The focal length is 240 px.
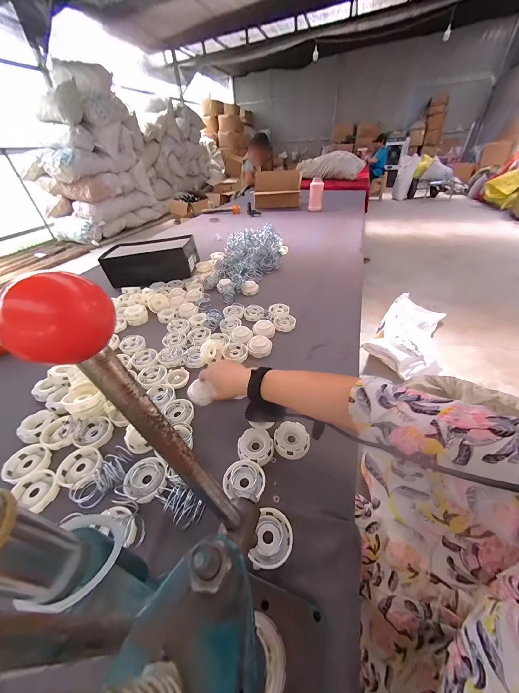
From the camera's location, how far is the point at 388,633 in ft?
1.26

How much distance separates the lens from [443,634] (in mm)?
324

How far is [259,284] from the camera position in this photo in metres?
0.99

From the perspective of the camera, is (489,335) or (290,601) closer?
(290,601)

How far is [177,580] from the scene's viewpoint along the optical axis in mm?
83

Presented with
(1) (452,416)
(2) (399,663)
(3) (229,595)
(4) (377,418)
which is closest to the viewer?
(3) (229,595)

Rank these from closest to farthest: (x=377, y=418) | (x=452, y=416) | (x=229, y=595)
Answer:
1. (x=229, y=595)
2. (x=452, y=416)
3. (x=377, y=418)

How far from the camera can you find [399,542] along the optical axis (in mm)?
258

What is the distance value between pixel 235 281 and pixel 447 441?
820 millimetres

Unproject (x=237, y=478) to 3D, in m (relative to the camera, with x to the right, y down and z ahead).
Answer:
(-0.036, 0.218, 0.404)

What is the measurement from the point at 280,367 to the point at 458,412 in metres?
0.44

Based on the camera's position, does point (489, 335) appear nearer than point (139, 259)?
No

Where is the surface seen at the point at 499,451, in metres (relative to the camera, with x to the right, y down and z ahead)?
(0.178, 0.078, 0.182)

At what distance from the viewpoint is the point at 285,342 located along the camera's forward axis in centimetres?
69.8

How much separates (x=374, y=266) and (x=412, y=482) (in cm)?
275.8

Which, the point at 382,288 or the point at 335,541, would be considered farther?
the point at 382,288

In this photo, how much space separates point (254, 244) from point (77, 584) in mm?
1247

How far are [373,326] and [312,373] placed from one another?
6.158 feet

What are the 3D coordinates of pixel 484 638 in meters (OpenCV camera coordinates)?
(0.169, 0.219, 0.183)

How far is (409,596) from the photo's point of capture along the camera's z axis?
1.228 ft

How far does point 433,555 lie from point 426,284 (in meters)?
2.70

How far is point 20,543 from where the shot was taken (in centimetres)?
11.7

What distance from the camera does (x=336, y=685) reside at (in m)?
0.24
